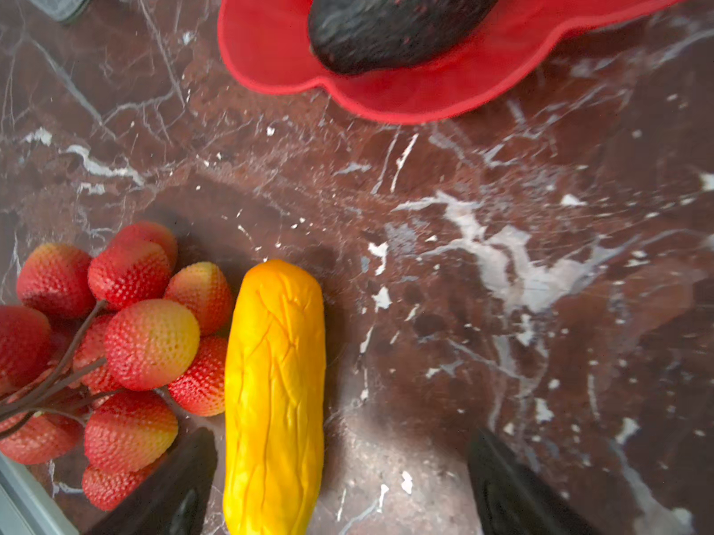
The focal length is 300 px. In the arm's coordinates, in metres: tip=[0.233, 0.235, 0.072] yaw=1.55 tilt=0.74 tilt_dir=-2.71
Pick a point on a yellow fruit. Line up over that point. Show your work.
Yellow fruit: at (276, 344)
Where the gripper would land: (381, 398)
Error right in the picture ≈ -0.037 m
Error up in the picture ≈ 0.026 m
Picture right, in the arm's axes = (cos(yaw), sin(yaw)) = (cos(1.55), sin(1.55)) = (0.021, 1.000)
Picture up, in the arm's axes = (-sin(yaw), cos(yaw)) = (-1.000, 0.021)
Move = error right × picture right + error up × picture up = -0.037 × (0.021, 1.000) + 0.026 × (-1.000, 0.021) = (-0.027, -0.036) m
New position = tip + move = (0.233, 0.235) + (-0.027, -0.036) = (0.206, 0.199) m
Distance to move = √((-0.027)² + (-0.036)²) = 0.045 m
Lined up before the move (within 0.02 m)? 0.045 ≥ 0.02, so no
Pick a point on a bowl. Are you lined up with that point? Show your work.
Bowl: at (297, 71)
Where the gripper would land: (381, 398)
Error right in the picture ≈ -0.035 m
Error up in the picture ≈ 0.165 m
Picture right, in the arm's axes = (cos(yaw), sin(yaw)) = (cos(1.55), sin(1.55)) = (0.021, 1.000)
Picture up, in the arm's axes = (-sin(yaw), cos(yaw)) = (-1.000, 0.021)
Move = error right × picture right + error up × picture up = -0.035 × (0.021, 1.000) + 0.165 × (-1.000, 0.021) = (-0.166, -0.032) m
New position = tip + move = (0.233, 0.235) + (-0.166, -0.032) = (0.067, 0.203) m
Distance to move = √((-0.166)² + (-0.032)²) = 0.169 m
Lined up (within 0.02 m)? 0.169 ≥ 0.02, so no
